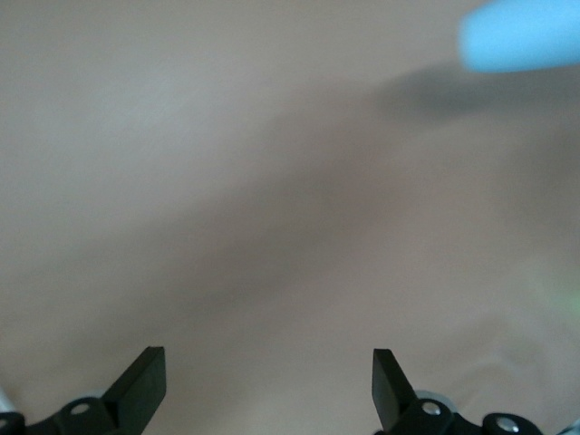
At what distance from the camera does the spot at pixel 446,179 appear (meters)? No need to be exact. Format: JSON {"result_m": 0.54}
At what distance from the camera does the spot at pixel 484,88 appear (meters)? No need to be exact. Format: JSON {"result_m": 0.53}
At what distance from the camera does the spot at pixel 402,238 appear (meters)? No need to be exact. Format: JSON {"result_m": 0.54}
